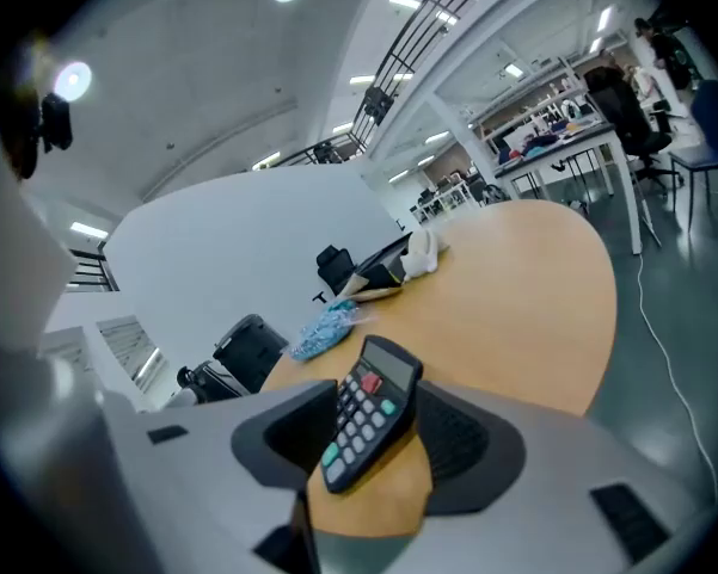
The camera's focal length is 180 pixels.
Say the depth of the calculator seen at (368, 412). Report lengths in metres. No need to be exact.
Around 0.15 m.

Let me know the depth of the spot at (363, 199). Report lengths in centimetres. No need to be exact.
Around 262 cm.

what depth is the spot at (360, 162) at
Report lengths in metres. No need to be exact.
Around 4.08 m.

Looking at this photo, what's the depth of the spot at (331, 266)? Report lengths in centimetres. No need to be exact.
Around 234 cm.

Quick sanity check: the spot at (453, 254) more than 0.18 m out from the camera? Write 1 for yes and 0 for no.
1

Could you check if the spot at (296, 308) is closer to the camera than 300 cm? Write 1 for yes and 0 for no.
1

